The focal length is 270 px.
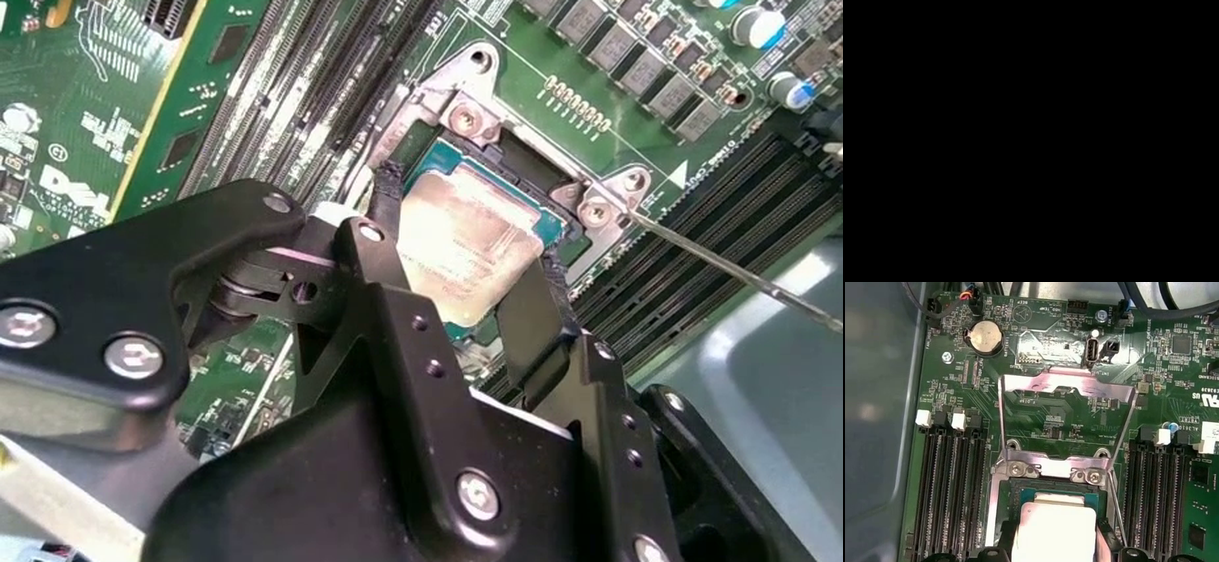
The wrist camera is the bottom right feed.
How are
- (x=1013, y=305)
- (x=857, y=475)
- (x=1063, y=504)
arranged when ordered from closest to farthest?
(x=857, y=475), (x=1063, y=504), (x=1013, y=305)

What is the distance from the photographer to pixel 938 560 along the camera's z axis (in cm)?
10.0

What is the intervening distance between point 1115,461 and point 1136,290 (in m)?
0.10

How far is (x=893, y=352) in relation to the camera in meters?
0.15

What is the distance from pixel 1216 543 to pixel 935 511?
0.15 m

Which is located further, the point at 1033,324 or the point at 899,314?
the point at 1033,324

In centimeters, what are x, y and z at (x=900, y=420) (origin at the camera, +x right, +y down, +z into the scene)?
(-7.7, -0.1, 15.9)

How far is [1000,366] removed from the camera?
17.0 cm

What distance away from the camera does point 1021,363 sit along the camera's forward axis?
0.556 feet

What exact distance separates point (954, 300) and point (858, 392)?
0.09m

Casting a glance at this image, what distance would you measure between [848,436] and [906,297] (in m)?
0.08

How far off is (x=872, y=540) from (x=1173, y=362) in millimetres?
201

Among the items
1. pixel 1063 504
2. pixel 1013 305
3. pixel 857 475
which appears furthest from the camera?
pixel 1013 305

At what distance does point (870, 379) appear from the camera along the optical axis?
12.9 cm

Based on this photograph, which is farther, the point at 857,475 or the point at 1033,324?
the point at 1033,324

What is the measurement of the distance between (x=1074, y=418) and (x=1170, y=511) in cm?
7.9

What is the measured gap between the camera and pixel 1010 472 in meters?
0.16

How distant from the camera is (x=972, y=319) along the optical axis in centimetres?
17.3

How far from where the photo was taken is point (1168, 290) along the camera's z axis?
0.17 m

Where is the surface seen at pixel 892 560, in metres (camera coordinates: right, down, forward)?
(-0.084, 0.083, 0.164)

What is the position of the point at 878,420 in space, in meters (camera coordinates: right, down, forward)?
(-0.078, -0.001, 0.139)

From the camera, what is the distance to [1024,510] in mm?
152
